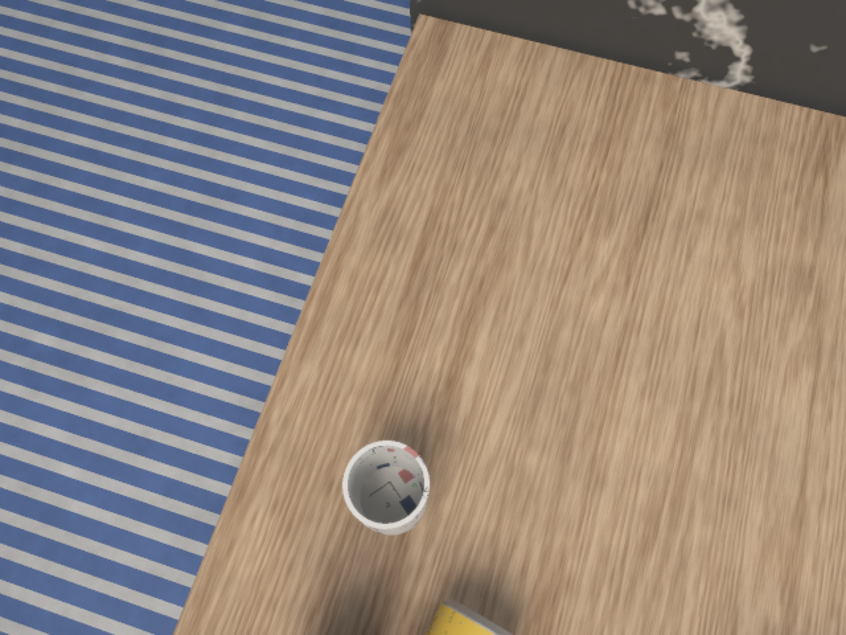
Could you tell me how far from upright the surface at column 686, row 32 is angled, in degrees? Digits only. 0
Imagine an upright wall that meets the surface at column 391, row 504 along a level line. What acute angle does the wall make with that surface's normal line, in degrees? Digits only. 0
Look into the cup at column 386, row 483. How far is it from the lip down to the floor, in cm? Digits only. 6
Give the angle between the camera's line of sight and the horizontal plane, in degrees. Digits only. 69
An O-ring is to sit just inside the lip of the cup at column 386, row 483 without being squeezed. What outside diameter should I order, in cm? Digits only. 4
